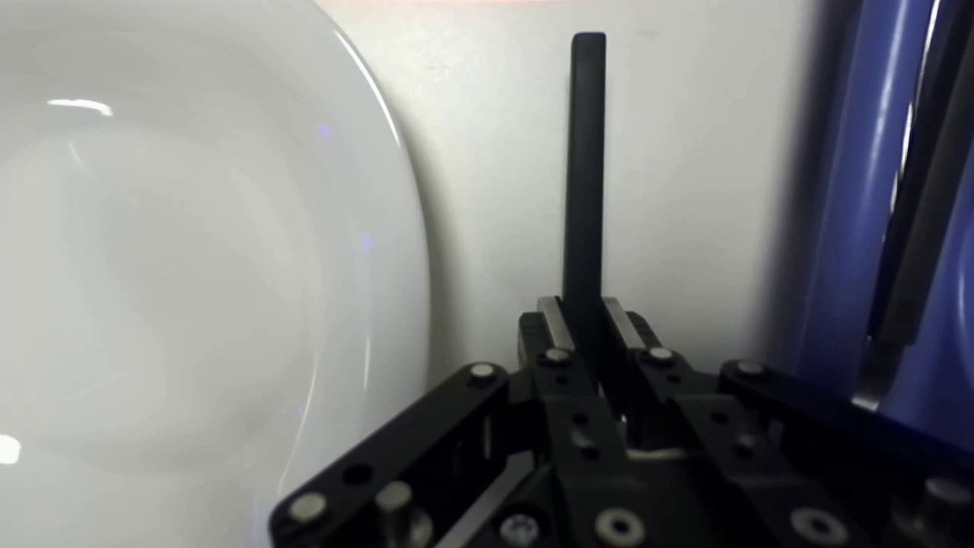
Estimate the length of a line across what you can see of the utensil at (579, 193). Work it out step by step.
Actual size ≈ 1.2 cm
Edges: (565, 193), (603, 194)
Size in pixels = sqrt((603 - 565)^2 + (194 - 193)^2) = 38 px
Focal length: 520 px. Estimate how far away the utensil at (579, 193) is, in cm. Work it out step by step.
Distance from the camera = focal length * actual size / size in pixels = 520 * 1.2 / 38 = 16.4 cm
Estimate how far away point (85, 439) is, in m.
0.18
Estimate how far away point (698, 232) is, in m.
0.17
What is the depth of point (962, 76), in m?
0.15
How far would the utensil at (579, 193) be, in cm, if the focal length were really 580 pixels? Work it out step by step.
Distance from the camera = focal length * actual size / size in pixels = 580 * 1.2 / 38 = 18.3 cm
